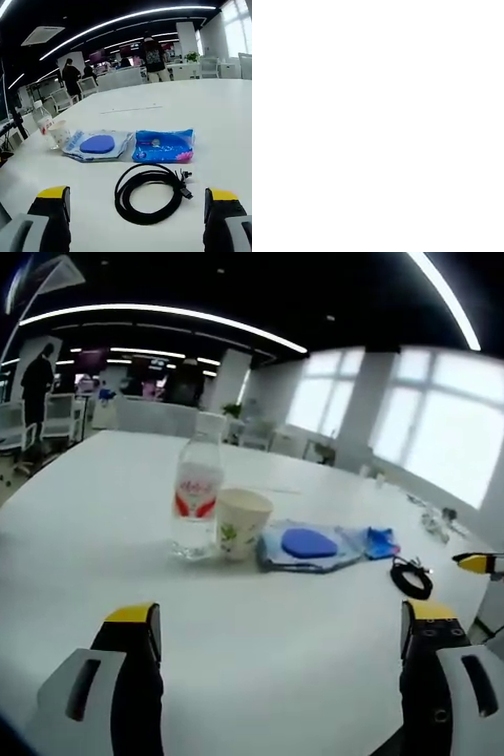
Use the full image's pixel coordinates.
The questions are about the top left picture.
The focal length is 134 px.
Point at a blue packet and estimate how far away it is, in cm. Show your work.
Position in the image: (163, 146)
Endpoints: (135, 146), (193, 146)
Span in pixels = 193 - 135 = 58 px
True span: about 12.9 cm
Distance = focal length * true span / span in pixels = 134 * 12.9 / 58 = 29.8 cm
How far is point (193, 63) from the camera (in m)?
2.828
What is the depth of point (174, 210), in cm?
16.1
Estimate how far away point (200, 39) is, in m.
4.238
